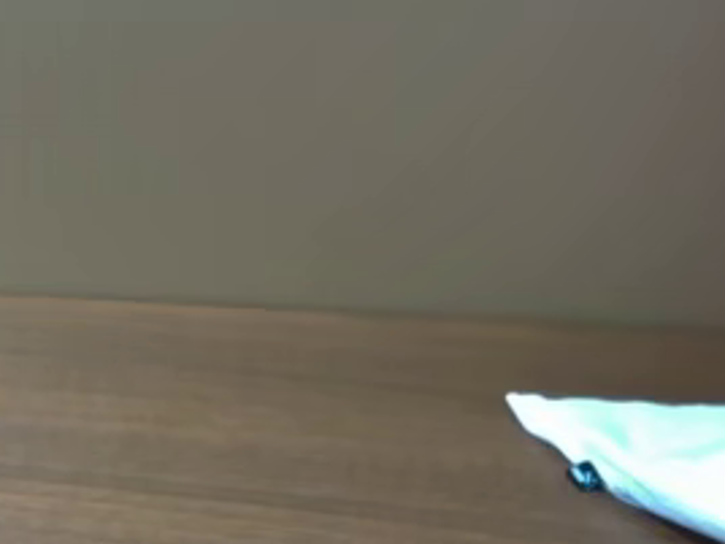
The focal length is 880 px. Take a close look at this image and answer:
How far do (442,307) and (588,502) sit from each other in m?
0.213

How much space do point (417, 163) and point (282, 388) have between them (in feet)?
0.574

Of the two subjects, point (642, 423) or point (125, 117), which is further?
point (125, 117)

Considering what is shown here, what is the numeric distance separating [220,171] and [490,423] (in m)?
0.240

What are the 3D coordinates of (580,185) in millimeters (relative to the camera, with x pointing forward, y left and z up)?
(602, -132, 53)

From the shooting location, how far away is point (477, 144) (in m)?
0.591

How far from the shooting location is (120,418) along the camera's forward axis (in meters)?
0.477

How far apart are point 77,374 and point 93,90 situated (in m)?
0.191

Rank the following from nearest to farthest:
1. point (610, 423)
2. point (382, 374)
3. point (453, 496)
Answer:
1. point (453, 496)
2. point (610, 423)
3. point (382, 374)

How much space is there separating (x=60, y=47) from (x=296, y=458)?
31.1 cm

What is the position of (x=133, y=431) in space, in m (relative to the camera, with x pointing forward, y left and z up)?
(0.467, 0.125, -0.088)

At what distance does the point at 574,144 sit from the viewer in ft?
1.942

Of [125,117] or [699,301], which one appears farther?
[699,301]

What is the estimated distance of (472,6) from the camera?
0.558 m

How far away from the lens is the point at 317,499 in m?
0.425

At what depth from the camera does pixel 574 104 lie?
1.910ft

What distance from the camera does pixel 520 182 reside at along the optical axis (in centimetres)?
60.1

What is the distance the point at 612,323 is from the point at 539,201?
10.3 centimetres

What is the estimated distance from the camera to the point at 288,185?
0.598 metres

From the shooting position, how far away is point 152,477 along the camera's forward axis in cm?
42.8

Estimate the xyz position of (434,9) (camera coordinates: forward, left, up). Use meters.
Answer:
(0.558, -0.039, 0.156)

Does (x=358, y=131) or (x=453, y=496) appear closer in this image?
(x=453, y=496)

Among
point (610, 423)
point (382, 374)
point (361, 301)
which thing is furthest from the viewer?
point (361, 301)
